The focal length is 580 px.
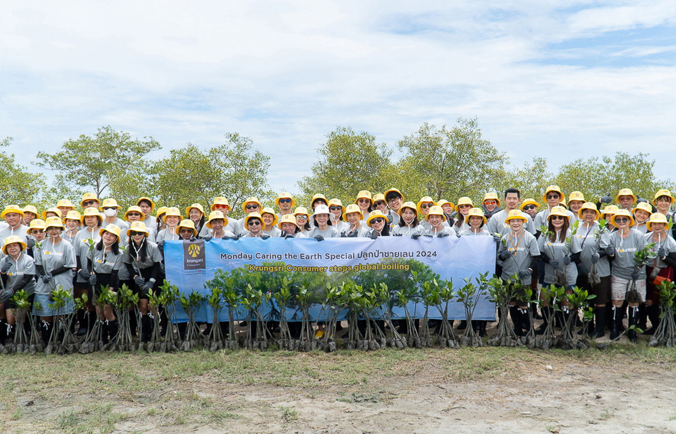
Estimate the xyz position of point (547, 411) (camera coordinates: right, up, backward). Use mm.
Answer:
(1948, -1807, -5387)

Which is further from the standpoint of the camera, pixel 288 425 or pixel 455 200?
pixel 455 200

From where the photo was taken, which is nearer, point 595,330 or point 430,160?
point 595,330

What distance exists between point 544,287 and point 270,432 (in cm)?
452

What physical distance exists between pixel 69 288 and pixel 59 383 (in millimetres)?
1817

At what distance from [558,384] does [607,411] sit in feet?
2.72

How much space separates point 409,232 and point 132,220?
430cm

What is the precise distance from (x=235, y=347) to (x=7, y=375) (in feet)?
8.72

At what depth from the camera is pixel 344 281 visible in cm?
788

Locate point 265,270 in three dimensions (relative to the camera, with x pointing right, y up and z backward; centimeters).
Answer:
(-99, -73, -794)

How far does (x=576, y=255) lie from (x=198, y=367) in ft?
16.7

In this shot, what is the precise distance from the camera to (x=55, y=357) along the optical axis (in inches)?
295

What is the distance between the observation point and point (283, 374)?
21.7ft

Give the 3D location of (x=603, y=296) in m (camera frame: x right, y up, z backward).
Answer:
(3.61, -1.07, -7.89)

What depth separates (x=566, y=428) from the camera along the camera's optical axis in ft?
16.3

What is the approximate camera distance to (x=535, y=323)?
9.26m

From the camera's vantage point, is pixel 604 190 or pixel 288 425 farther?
pixel 604 190

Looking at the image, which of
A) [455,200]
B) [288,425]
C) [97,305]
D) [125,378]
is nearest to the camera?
[288,425]

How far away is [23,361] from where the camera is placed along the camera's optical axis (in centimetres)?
732

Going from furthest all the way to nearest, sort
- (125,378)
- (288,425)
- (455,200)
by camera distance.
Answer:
(455,200), (125,378), (288,425)

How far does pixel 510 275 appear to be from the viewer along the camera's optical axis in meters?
7.88

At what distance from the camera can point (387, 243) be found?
26.5 feet

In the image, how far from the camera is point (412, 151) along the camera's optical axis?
2994cm
